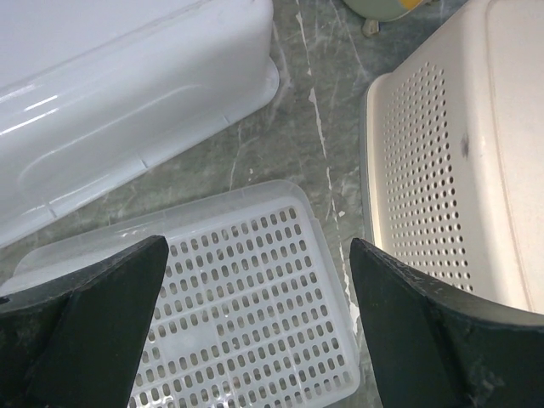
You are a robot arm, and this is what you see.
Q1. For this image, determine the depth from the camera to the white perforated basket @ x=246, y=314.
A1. 29.7cm.

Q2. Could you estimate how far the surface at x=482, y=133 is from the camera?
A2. Maybe 26.0cm.

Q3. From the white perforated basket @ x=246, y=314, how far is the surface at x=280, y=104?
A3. About 27.7cm.

